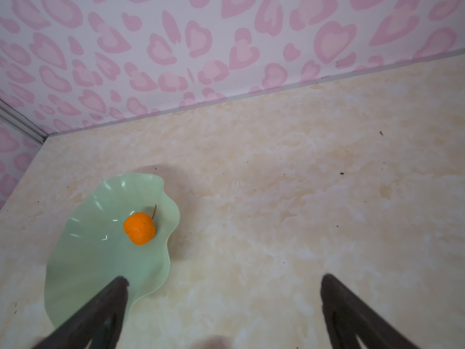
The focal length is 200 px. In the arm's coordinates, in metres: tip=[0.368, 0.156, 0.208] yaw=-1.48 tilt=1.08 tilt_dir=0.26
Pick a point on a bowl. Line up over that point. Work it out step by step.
Bowl: pixel (95, 253)
Where the gripper would land: (266, 302)
Error right in the image: about -0.289 m
Error up in the image: about 0.073 m
Image right, in the arm's axes = (cos(yaw), sin(yaw)) = (cos(-1.48), sin(-1.48)) = (0.091, -0.996)
Image up, in the arm's axes = (-sin(yaw), cos(yaw)) = (0.996, 0.091)
Move = error right * image right + error up * image up = -0.289 * (0.091, -0.996) + 0.073 * (0.996, 0.091) = (0.046, 0.294) m
Goal = tip + move = (0.368, 0.156) + (0.046, 0.294) = (0.414, 0.450) m
Length of the move = sqrt(0.046^2 + 0.294^2) = 0.298 m
Already lined up (within 0.02 m)? 0.298 >= 0.02, so no
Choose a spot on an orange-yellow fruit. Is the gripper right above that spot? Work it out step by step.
Orange-yellow fruit: pixel (139, 229)
Where the gripper would land: (266, 302)
Error right in the image: about -0.181 m
Error up in the image: about 0.094 m
Image right, in the arm's axes = (cos(yaw), sin(yaw)) = (cos(-1.48), sin(-1.48)) = (0.091, -0.996)
Image up, in the arm's axes = (-sin(yaw), cos(yaw)) = (0.996, 0.091)
Move = error right * image right + error up * image up = -0.181 * (0.091, -0.996) + 0.094 * (0.996, 0.091) = (0.077, 0.189) m
Goal = tip + move = (0.368, 0.156) + (0.077, 0.189) = (0.445, 0.345) m
Length of the move = sqrt(0.077^2 + 0.189^2) = 0.204 m
Lined up (within 0.02 m)? 0.204 >= 0.02, so no
